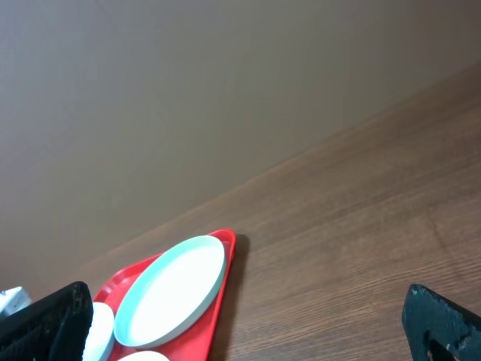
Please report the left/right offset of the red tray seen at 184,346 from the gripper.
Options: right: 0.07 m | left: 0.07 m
left: 0.07 m
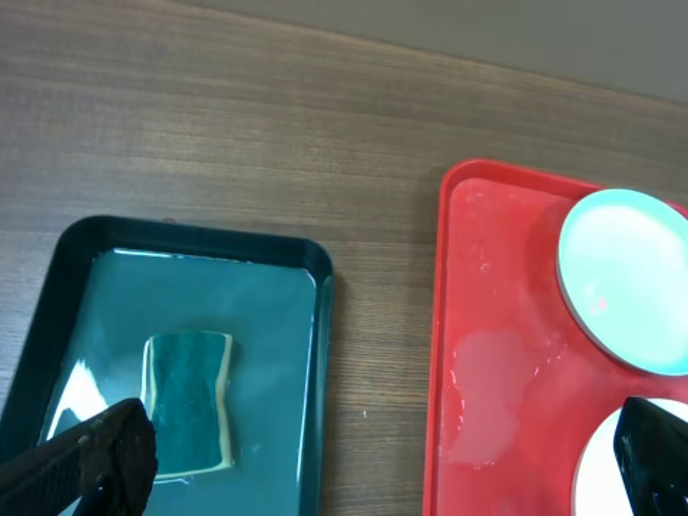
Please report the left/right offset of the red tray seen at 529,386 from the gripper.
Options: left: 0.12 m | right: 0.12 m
right: 0.12 m
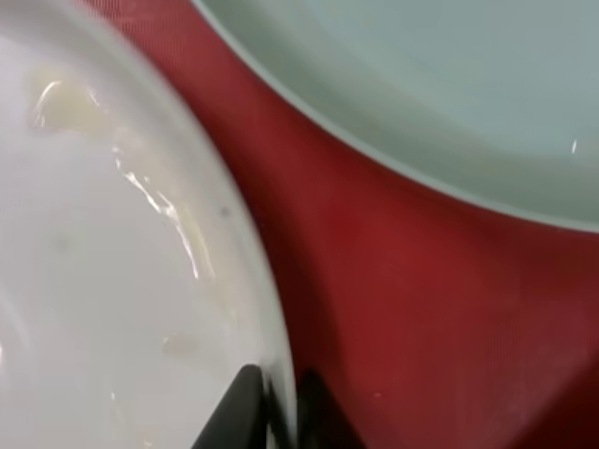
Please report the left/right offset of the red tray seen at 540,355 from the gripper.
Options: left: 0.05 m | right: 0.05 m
right: 0.05 m
